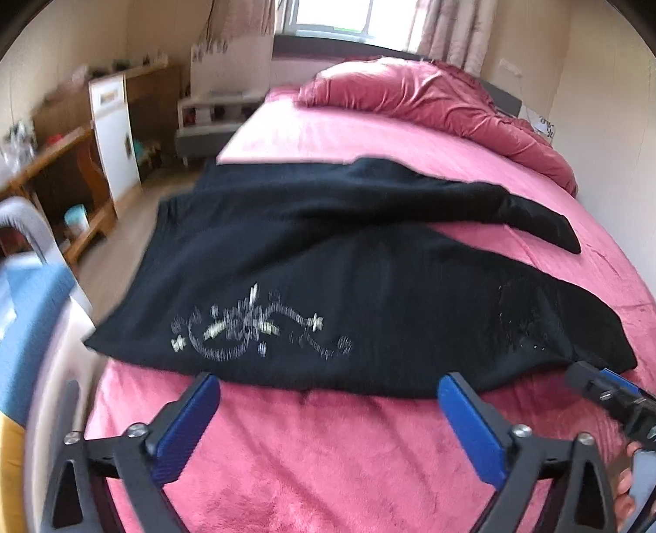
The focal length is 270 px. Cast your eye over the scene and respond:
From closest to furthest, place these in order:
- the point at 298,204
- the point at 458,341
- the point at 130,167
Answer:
the point at 458,341
the point at 298,204
the point at 130,167

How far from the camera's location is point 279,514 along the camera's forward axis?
0.375ft

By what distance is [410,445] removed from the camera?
0.530ft

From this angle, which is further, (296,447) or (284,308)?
(284,308)

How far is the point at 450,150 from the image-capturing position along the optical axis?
0.735 meters

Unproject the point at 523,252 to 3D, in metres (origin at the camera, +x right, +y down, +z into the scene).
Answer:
(0.319, -0.031, 0.354)

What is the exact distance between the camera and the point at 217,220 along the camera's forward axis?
297 millimetres

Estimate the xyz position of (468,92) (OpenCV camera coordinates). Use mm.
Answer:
(781, -1007, 1128)

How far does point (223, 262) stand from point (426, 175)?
348 mm

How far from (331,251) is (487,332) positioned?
0.605ft

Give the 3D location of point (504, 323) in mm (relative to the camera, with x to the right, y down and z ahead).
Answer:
(193, 58, 242)

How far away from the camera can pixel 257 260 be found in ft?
0.846

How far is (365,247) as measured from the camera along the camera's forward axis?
0.293 meters

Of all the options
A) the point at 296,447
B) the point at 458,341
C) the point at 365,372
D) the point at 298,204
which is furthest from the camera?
the point at 298,204

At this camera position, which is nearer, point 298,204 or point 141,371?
point 141,371

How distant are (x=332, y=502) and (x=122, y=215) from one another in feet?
4.807

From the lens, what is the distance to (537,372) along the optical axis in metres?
0.204

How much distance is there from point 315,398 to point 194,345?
0.100 m

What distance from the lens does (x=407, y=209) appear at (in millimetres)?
333

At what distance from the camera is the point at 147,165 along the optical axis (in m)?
1.327

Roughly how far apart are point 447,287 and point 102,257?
1.223 meters

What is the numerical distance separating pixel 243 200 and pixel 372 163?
0.215m
